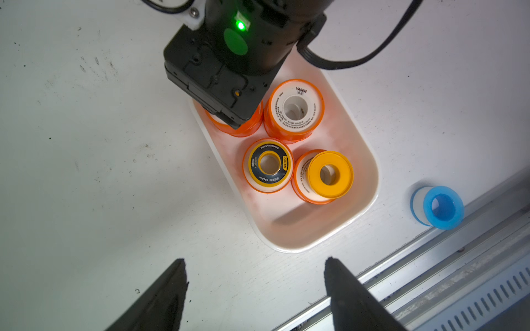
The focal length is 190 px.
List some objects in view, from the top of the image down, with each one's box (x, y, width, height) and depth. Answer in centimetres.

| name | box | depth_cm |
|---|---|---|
| white plastic tray | [190, 51, 191, 202] | 26.6 |
| orange tape spool | [291, 150, 63, 55] | 25.4 |
| yellow tape spool | [307, 151, 47, 48] | 24.7 |
| blue tape spool | [410, 186, 54, 44] | 25.1 |

